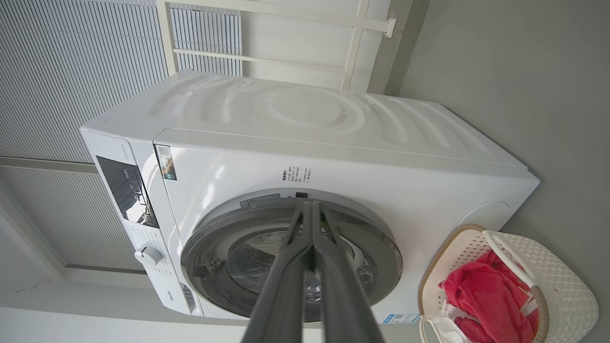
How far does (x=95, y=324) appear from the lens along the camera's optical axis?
1.528 m

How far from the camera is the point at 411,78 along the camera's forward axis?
0.930m

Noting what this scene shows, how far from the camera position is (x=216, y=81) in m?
0.645

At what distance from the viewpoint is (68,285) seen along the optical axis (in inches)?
67.19

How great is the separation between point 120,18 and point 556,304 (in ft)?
5.259

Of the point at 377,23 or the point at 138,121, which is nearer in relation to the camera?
the point at 138,121

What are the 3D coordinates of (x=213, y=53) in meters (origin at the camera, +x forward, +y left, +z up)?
(1.077, 0.421, 0.548)

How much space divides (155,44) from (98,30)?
10.19 inches

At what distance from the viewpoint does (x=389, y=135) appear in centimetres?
48.8

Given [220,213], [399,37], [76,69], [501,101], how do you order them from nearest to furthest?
[220,213]
[501,101]
[399,37]
[76,69]

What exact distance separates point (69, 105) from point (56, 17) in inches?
16.93

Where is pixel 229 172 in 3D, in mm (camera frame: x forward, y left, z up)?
(396, 126, -2)

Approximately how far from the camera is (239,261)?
0.526 m

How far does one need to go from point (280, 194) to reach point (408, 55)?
2.826 feet

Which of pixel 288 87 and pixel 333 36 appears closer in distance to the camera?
pixel 288 87

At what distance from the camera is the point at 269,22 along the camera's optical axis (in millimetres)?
1035

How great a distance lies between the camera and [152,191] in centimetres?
42.3

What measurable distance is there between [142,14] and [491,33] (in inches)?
51.20

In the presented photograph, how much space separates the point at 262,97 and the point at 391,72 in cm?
65.4

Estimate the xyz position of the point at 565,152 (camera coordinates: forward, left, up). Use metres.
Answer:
(0.383, -0.451, 0.032)

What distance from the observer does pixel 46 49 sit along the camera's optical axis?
3.439 feet

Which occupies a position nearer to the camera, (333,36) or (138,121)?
(138,121)

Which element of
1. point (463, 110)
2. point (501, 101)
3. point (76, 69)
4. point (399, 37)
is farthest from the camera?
point (76, 69)
